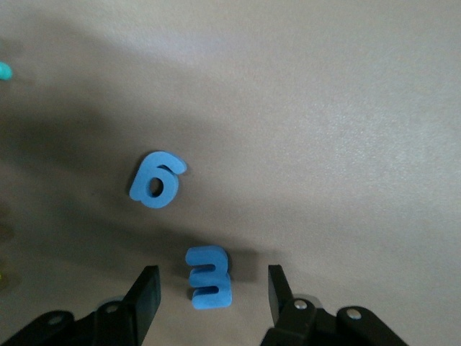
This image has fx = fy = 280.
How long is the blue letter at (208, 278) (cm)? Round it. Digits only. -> 4
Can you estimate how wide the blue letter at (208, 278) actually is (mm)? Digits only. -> 24
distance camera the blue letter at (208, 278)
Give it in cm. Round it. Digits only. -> 16
